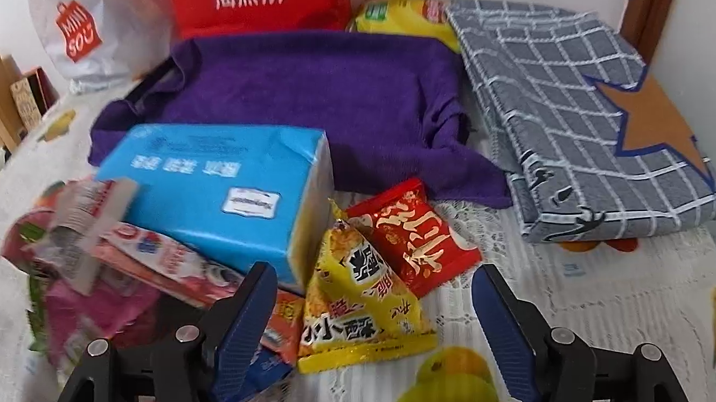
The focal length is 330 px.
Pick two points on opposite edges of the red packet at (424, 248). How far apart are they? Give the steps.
Actual span ≈ 6.9 cm
Edge pixels: (378, 194), (451, 279)
Apparent span = √((451 - 378)² + (279 - 194)²) = 112 px
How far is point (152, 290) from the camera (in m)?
0.13
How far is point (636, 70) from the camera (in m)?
0.30
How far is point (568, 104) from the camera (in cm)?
27.7
